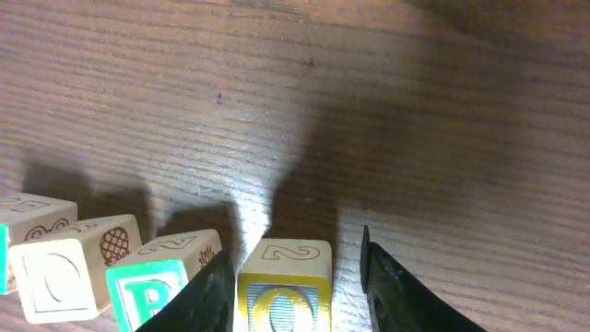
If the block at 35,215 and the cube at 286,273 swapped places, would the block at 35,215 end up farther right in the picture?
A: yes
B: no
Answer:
A
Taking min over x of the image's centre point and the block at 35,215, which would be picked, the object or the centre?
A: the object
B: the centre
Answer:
A
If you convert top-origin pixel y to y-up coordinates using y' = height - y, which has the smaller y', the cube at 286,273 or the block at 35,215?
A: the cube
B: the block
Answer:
A
